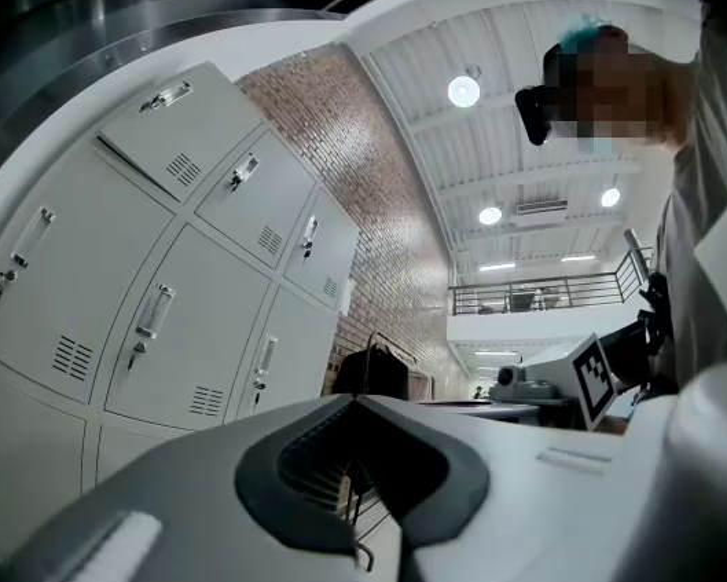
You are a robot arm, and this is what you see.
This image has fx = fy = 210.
Query: How far back from the lens is the point at (x=499, y=131)?
Result: 327.9cm
Query: is the point at (x=188, y=350) closer than 70cm to the camera
Result: Yes
Query: Depth-wise, how much farther is the point at (x=503, y=138) than the point at (x=256, y=328)?
Result: 287.8cm
Query: Compare the depth of the point at (x=397, y=235) and the point at (x=252, y=432). Which is farther?
Result: The point at (x=397, y=235)
Query: Tell me how far into the scene the point at (x=390, y=406) sits, measured from the camera.
Result: 9.5cm
Query: How far would I have to move to get from the point at (x=188, y=350) to the point at (x=390, y=406) in a straight line?
Result: 46.3cm
